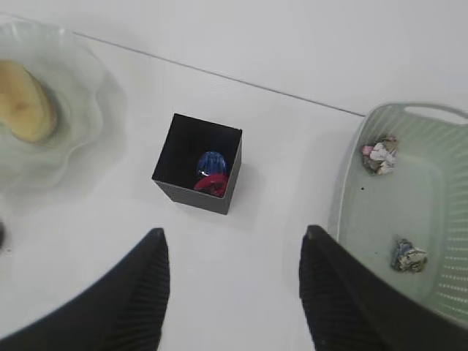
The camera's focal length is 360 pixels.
Along the approach axis only, how far from the fingertips to the pen holder located at (198, 175)? [millimetres] A rough figure will do. Tell me briefly.
Answer: About 294 mm, forward only.
What's the sideways correction so the jaws line up with the pen holder located at (198, 175)? [millimetres] A rough figure will do. Tell me briefly.
Answer: 36 mm left, roughly.
